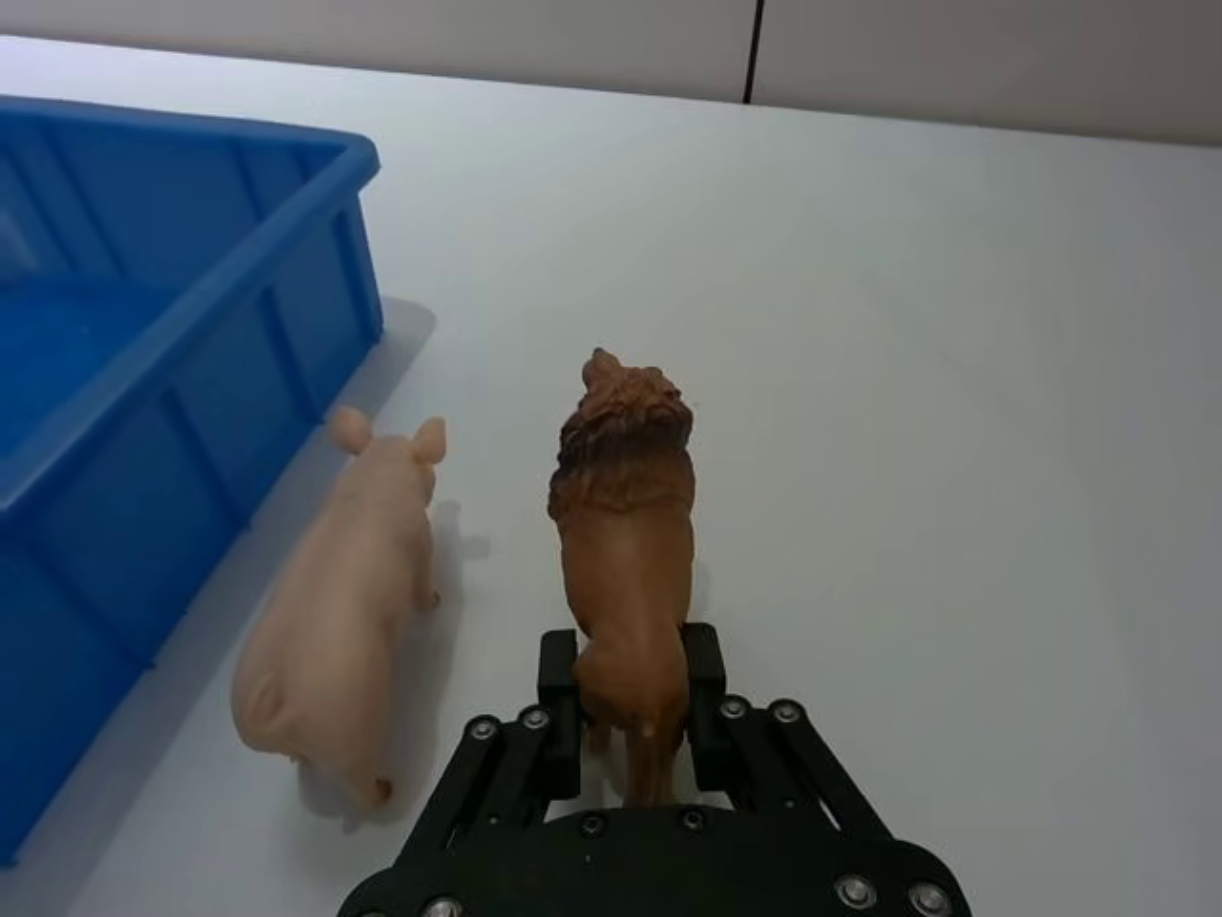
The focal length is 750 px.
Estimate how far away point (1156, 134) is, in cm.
44.0
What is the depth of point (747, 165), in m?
0.406
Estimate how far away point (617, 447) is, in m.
0.163
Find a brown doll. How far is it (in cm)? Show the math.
Location: (621, 497)
Edges: (564, 577), (692, 577)
Size in pixels = 692 - 564 = 128 px
True size ≈ 2.8 cm
Distance = focal length × true size / size in pixels = 750 × 2.8 / 128 = 16.4 cm
